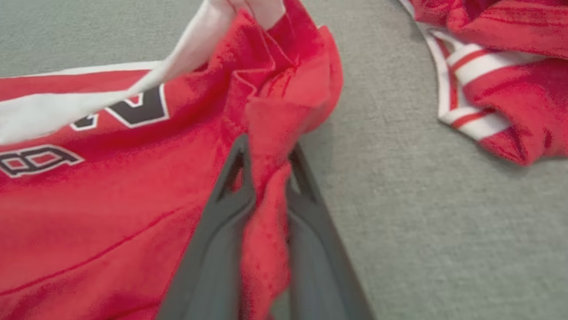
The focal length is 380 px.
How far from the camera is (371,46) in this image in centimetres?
19.1

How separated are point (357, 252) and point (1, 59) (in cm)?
23.4

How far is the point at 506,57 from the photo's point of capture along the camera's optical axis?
0.150 m

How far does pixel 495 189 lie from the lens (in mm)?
138

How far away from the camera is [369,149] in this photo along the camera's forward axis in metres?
0.151

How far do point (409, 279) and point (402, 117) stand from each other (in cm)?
6.8

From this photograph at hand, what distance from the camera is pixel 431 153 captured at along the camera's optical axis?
0.485 feet

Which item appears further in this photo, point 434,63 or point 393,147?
point 434,63

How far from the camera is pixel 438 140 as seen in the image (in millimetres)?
152

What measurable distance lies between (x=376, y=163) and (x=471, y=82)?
5.3 cm

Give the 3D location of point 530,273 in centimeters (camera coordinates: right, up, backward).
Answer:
(7.7, -3.5, -12.0)

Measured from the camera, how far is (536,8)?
0.137 metres

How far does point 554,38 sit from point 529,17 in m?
0.013

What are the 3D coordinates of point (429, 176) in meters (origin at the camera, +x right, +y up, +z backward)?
(0.054, -0.006, -0.142)

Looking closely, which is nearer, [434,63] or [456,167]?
[456,167]

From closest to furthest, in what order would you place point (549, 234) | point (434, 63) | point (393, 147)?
1. point (549, 234)
2. point (393, 147)
3. point (434, 63)

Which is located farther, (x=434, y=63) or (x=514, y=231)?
(x=434, y=63)

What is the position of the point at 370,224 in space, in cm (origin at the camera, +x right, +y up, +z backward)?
(3.0, -2.2, -13.2)

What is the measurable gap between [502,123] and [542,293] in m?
0.061

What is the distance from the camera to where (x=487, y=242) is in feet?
0.416

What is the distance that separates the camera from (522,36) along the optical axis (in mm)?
141

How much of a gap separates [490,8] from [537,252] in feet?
0.321

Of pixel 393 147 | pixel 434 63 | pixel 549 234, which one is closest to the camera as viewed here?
pixel 549 234
